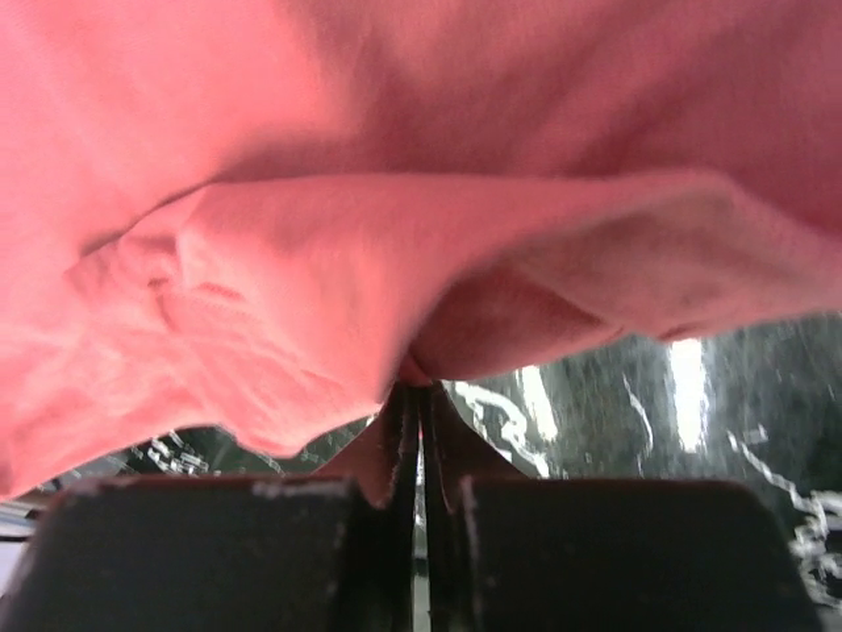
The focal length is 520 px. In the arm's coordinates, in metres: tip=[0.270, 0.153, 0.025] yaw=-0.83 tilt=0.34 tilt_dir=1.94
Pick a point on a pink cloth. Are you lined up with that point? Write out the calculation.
Pink cloth: at (276, 203)
Going straight down, the gripper lands at: (441, 339)
Error right in the picture ≈ -0.040 m
Error up in the picture ≈ 0.049 m
Picture right, in the arm's axes = (cos(yaw), sin(yaw)) = (cos(-0.83), sin(-0.83)) = (0.675, -0.738)
Picture up, in the arm's axes = (-sin(yaw), cos(yaw)) = (0.738, 0.675)
Move = error right × picture right + error up × picture up = -0.040 × (0.675, -0.738) + 0.049 × (0.738, 0.675) = (0.009, 0.063) m
Target = tip + move = (0.270, 0.153) + (0.009, 0.063) = (0.279, 0.216) m
Length of the move = √(0.009² + 0.063²) = 0.064 m
Lined up (within 0.02 m)? 0.064 ≥ 0.02, so no
